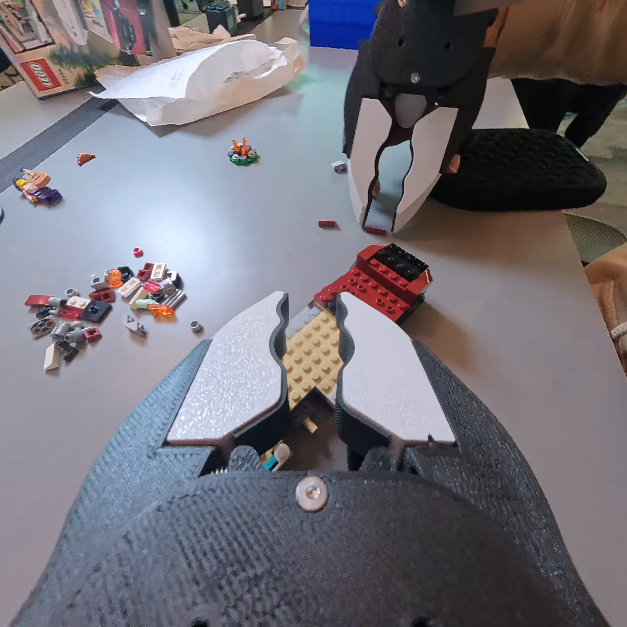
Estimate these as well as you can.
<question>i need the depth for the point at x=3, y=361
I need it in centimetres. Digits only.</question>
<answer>17.8</answer>
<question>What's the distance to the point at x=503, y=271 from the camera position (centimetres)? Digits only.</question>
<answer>22.3</answer>
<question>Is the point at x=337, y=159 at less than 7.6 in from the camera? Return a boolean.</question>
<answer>false</answer>
